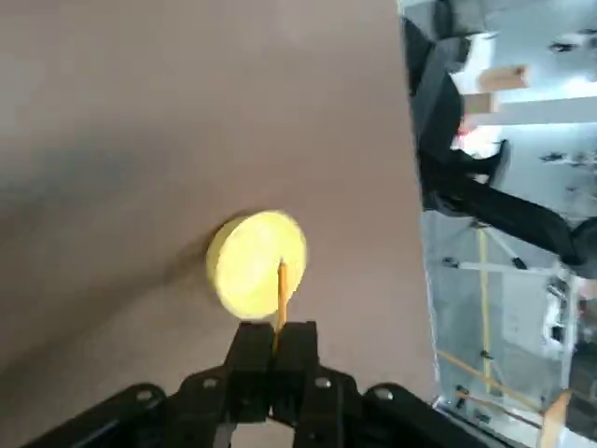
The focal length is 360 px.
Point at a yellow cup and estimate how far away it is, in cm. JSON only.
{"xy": [254, 264], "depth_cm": 43.5}
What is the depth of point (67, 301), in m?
0.309
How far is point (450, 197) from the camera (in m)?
0.999
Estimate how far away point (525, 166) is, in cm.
219.5
